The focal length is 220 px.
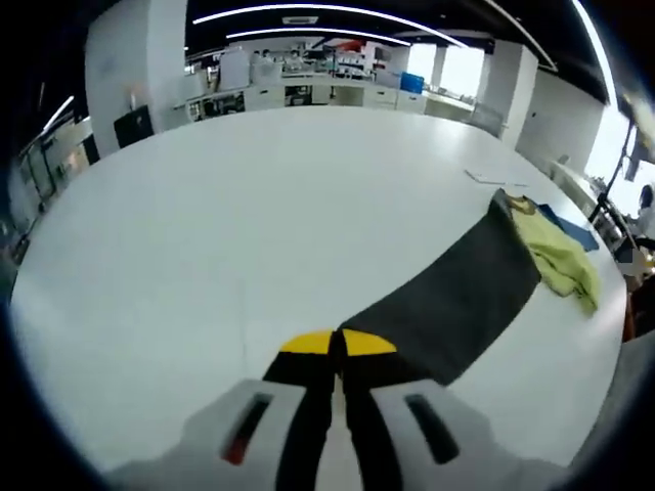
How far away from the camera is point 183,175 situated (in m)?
0.334

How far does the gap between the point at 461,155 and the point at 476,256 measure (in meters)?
0.400

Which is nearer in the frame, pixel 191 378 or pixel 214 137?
pixel 191 378

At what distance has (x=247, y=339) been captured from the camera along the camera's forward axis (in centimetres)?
15.4

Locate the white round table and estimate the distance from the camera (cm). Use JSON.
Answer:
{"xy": [205, 225], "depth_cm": 24.2}

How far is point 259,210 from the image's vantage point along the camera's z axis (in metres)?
0.267

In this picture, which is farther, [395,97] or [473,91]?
[473,91]

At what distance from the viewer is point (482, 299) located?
189 millimetres

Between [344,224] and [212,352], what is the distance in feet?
0.648

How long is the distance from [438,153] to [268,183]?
0.414m

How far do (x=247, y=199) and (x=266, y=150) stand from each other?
6.92 inches

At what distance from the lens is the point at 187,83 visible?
1.277 metres

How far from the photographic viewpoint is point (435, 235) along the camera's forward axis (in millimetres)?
255

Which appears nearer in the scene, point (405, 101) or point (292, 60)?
point (405, 101)

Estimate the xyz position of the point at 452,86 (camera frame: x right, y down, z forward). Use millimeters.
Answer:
(3060, -4031, 3952)

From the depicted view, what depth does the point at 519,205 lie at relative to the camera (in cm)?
33.7

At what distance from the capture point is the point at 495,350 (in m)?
0.149

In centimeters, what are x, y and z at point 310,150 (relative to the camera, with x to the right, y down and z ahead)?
(-5.1, -17.9, 40.5)
